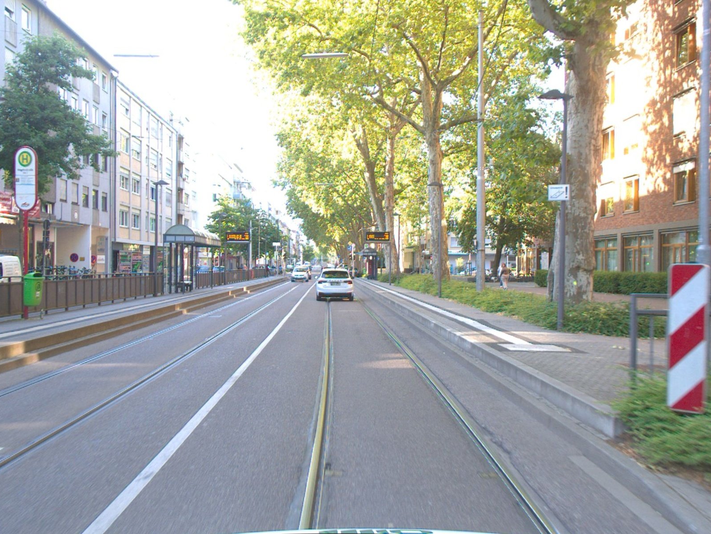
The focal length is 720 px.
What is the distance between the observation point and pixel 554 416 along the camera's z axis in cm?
681

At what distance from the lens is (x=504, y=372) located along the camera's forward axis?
9.40 m

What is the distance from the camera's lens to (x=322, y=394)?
8551 millimetres

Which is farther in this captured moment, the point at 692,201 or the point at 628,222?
the point at 628,222

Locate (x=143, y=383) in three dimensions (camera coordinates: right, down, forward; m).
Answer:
(-2.83, 1.48, 9.50)

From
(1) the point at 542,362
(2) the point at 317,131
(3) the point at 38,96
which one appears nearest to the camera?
(1) the point at 542,362

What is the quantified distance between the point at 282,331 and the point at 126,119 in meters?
45.6

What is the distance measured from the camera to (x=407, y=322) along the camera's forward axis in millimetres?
19336

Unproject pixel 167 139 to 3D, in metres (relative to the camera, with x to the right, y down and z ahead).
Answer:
(-18.88, -12.15, 71.52)

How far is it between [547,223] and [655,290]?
3251 centimetres

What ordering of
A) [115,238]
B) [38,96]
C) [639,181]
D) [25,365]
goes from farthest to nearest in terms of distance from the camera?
[115,238] → [639,181] → [38,96] → [25,365]

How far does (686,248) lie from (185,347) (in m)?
27.4

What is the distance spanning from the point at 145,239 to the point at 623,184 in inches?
1586

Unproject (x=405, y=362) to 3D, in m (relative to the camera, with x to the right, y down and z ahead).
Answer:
(0.81, 1.46, 11.52)

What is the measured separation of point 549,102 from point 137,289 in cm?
1780

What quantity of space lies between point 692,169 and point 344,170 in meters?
48.7

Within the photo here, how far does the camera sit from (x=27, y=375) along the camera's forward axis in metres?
9.80

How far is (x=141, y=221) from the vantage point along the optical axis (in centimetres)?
6143

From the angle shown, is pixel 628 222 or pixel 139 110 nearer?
pixel 628 222

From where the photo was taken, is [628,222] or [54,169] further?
[628,222]

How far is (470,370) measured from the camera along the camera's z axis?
1042cm

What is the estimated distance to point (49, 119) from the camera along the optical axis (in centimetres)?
2757

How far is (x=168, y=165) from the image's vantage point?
7197 cm
